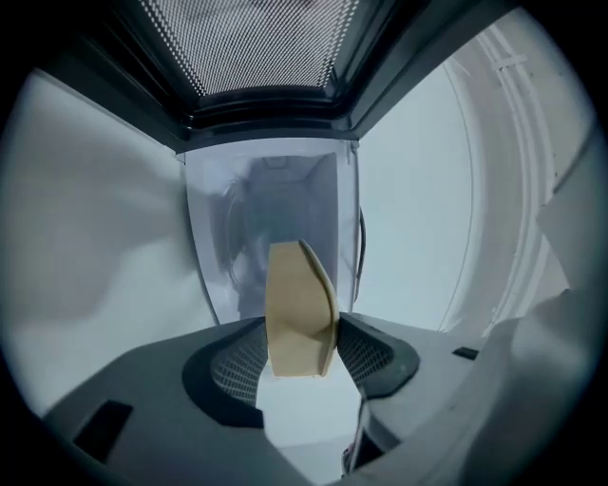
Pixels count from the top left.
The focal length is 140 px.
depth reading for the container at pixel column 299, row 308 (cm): 8.8
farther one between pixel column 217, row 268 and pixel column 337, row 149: pixel column 217, row 268
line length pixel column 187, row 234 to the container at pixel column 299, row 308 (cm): 22.6
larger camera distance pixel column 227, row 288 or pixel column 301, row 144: pixel column 227, row 288
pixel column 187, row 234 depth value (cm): 19.6
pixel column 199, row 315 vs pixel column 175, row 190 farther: pixel column 199, row 315
